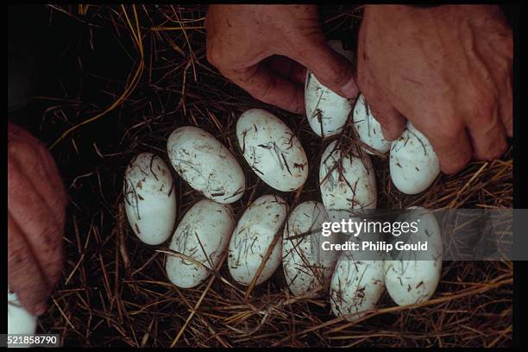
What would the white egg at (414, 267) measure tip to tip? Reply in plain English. The maximum extent of the white egg at (414, 267) is roughly 7.0 cm.
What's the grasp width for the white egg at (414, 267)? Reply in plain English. The white egg at (414, 267) has a width of 4.1 cm.
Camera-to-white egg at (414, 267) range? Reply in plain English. The white egg at (414, 267) lies at roughly 58.6 cm from the camera.
